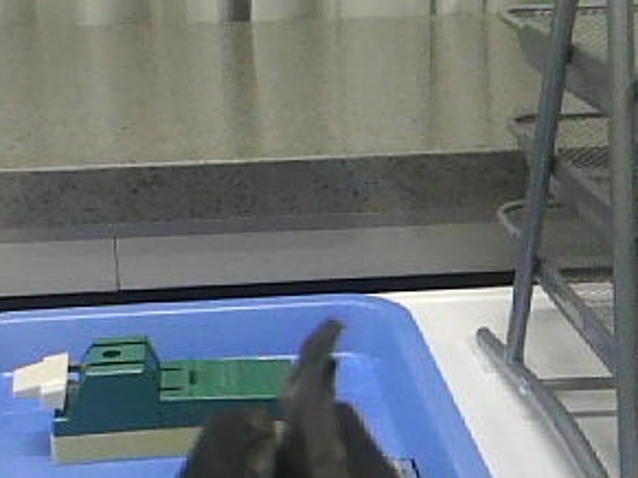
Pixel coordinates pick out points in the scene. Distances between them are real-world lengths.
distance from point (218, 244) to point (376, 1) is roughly 62.3 centimetres
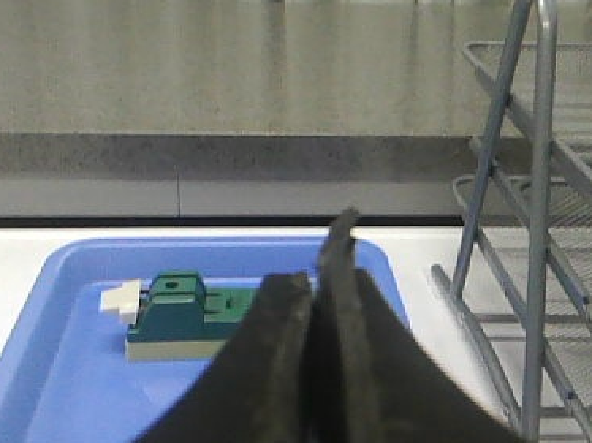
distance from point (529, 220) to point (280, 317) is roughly 35.1 centimetres
